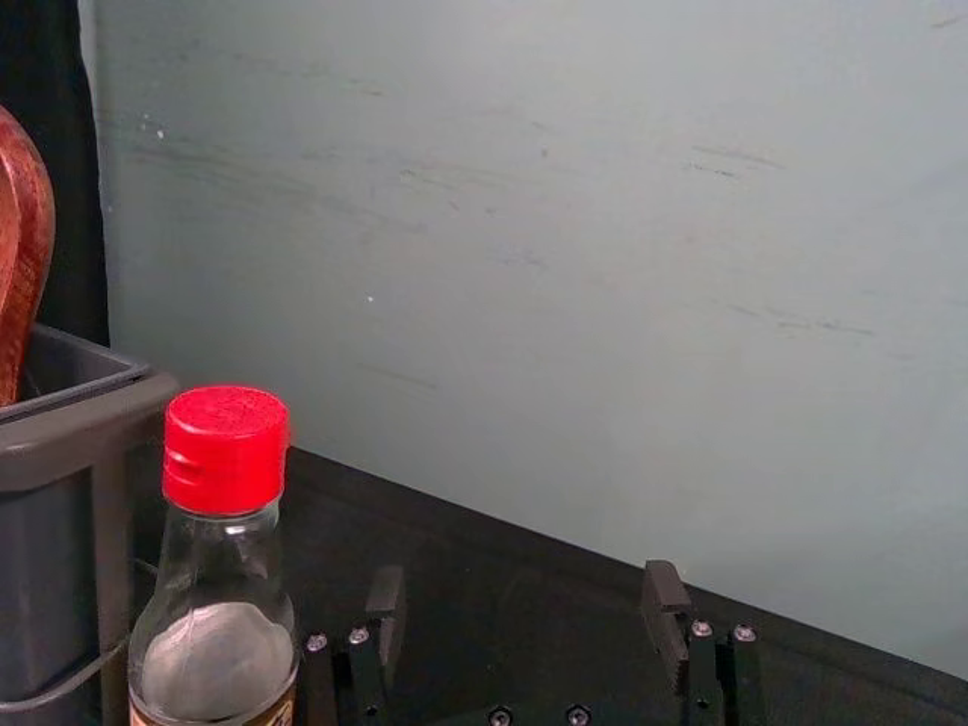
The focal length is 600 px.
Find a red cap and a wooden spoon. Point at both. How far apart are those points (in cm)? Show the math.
Red cap: at (227, 431), depth ~ 13.9 cm
Wooden spoon: at (24, 185), depth ~ 16.9 cm
Difference across the image ~ 9.8 cm
Depth difference = 16.9 - 13.9 = 3.0 cm
Distance = sqrt(difference across the image**2 + depth difference**2) = sqrt(9.8**2 + 3.0**2) = 10.2 cm
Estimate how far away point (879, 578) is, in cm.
66.5
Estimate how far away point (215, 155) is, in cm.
75.0
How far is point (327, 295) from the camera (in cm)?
76.2
